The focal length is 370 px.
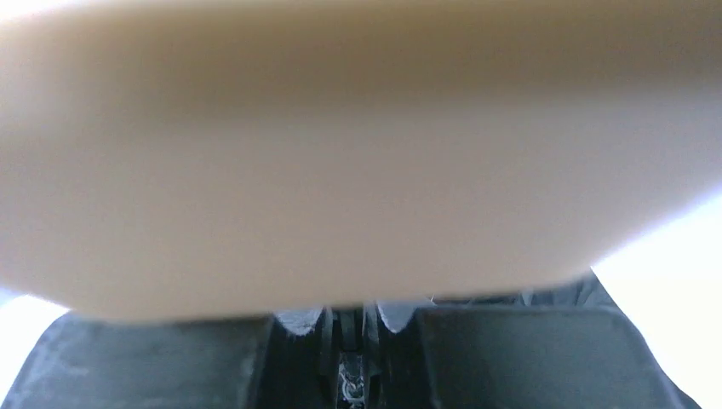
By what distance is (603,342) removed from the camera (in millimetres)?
32

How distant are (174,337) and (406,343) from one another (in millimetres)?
24

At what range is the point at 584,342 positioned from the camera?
32mm

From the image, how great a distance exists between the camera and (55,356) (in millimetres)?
31

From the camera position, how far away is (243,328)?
35mm

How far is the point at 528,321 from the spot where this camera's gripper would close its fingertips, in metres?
0.12

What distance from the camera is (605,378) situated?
0.03 meters

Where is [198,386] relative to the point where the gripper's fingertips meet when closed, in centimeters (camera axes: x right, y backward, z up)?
(-1.0, 12.0, 0.4)

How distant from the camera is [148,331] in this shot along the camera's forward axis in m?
0.03

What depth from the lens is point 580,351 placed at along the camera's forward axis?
0.03 m

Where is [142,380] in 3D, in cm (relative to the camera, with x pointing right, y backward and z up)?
(-1.8, -3.0, -1.4)

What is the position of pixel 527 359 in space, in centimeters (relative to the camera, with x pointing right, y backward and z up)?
(1.4, -3.1, -1.3)

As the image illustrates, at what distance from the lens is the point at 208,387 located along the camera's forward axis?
30 millimetres

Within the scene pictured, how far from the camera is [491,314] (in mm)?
34

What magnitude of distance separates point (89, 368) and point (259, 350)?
0.047 feet

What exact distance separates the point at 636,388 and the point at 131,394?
41mm

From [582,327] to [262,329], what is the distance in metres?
0.03

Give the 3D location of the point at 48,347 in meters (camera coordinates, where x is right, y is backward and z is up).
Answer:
(-0.027, -0.032, -0.013)
